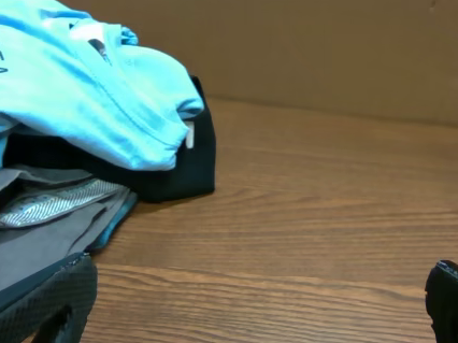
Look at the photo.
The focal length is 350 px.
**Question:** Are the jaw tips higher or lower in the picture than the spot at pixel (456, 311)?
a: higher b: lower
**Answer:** a: higher

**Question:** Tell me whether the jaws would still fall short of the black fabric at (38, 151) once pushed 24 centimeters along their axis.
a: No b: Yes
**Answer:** a: No

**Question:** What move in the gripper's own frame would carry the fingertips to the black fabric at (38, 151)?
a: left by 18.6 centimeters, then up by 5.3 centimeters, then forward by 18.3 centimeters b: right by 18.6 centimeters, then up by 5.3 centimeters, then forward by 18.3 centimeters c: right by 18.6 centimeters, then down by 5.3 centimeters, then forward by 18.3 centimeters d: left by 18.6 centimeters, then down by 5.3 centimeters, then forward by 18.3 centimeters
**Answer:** d: left by 18.6 centimeters, then down by 5.3 centimeters, then forward by 18.3 centimeters

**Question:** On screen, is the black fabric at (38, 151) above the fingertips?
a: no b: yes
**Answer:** b: yes

